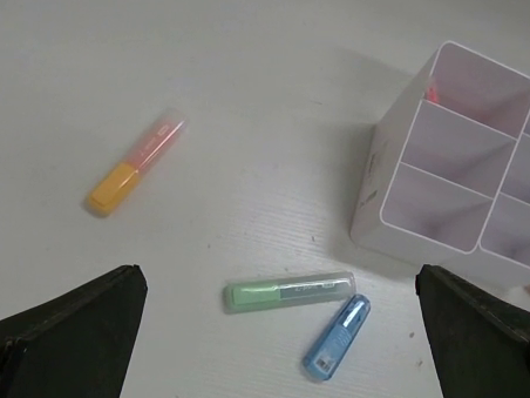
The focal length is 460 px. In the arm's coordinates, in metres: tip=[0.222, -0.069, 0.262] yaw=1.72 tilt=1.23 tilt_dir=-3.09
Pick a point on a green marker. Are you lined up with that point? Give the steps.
Green marker: at (323, 288)
Going straight down, the gripper lands at: (213, 339)
Offset right in the image: about 0.094 m
Offset up in the image: about 0.045 m
Image right, in the arm's axes = (cos(yaw), sin(yaw)) = (cos(1.72), sin(1.72)) = (-0.149, 0.989)
Image up, in the arm's axes = (-sin(yaw), cos(yaw)) = (-0.989, -0.149)
Move = offset right * image right + offset up * image up = 0.094 * (-0.149, 0.989) + 0.045 * (-0.989, -0.149) = (-0.059, 0.086) m
Target = tip + move = (0.222, -0.069) + (-0.059, 0.086) = (0.163, 0.017) m
Length of the move = sqrt((-0.059)^2 + 0.086^2) = 0.104 m
Lined up (within 0.02 m)? 0.104 >= 0.02, so no
